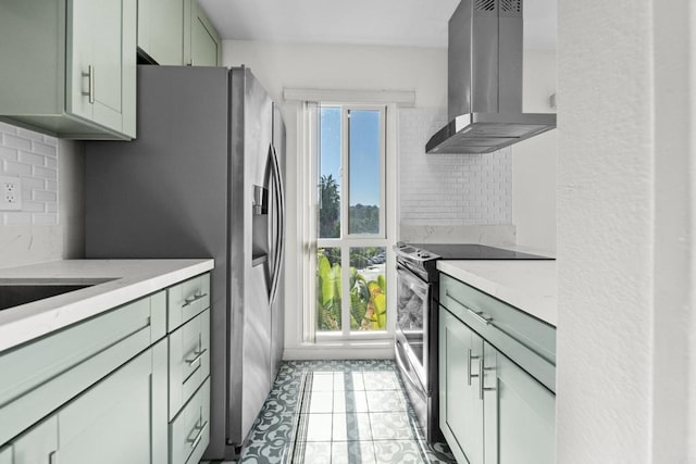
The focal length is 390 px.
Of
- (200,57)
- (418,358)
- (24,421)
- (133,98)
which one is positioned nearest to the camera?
(24,421)

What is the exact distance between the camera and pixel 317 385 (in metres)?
2.66

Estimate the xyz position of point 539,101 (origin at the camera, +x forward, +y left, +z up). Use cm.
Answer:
(320, -156, 106)

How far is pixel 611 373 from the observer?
0.37 metres

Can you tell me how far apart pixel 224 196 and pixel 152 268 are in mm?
485

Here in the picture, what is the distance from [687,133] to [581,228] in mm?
143

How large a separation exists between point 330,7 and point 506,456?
264cm

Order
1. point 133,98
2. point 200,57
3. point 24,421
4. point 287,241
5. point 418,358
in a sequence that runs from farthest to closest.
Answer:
point 287,241
point 200,57
point 418,358
point 133,98
point 24,421

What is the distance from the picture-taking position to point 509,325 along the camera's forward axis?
1152 millimetres

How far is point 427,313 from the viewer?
1959 millimetres

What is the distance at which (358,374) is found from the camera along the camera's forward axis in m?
2.85

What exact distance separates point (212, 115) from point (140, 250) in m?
0.70

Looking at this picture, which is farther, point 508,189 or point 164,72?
point 508,189

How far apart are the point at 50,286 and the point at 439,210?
258 centimetres

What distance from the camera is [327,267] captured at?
10.5 ft

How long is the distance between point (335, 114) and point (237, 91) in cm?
145

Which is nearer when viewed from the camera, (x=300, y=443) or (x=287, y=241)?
(x=300, y=443)

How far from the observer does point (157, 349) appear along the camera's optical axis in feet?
4.22

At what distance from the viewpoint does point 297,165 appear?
3.09 meters

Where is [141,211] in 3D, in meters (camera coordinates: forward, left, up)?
(1.81, 0.95, 0.09)

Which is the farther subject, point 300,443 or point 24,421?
point 300,443

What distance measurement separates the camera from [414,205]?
3.16m

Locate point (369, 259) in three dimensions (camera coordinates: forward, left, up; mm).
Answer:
(3229, -174, -223)
